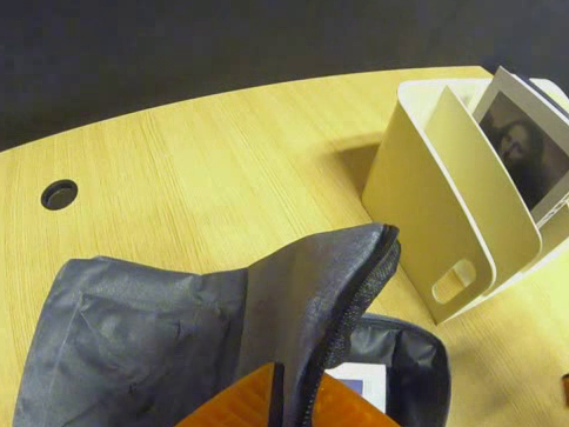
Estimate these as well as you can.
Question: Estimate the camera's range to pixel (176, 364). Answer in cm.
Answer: about 30.7 centimeters

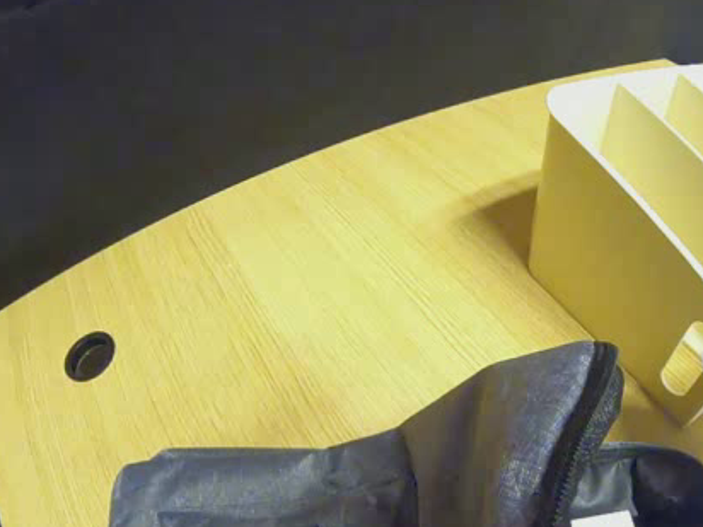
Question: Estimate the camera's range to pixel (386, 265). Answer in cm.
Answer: about 49.3 centimeters

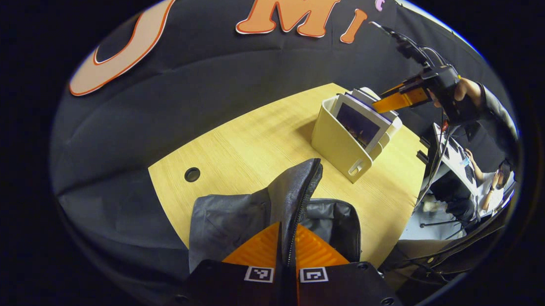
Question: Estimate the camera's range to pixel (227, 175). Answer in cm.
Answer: about 44.5 centimeters

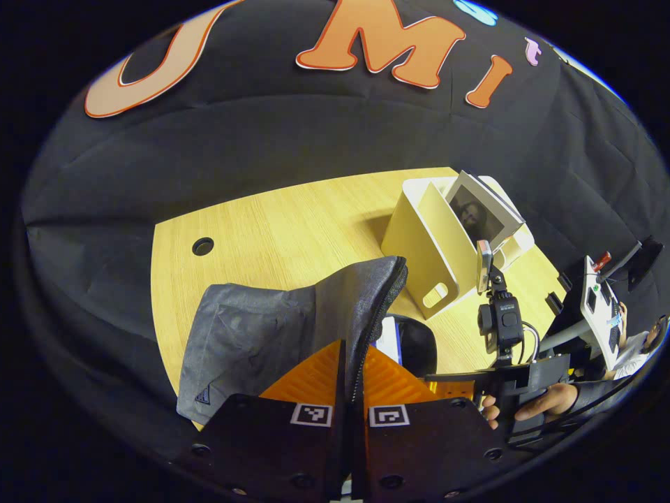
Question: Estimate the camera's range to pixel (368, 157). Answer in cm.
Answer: about 59.7 centimeters

